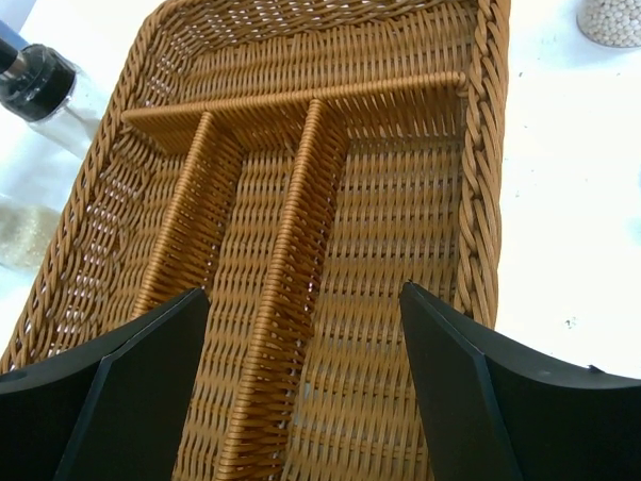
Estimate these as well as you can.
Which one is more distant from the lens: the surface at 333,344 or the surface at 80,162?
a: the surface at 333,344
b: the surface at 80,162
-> b
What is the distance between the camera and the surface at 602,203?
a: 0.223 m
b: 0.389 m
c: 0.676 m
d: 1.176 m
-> a
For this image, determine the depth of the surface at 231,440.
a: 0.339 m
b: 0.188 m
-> b
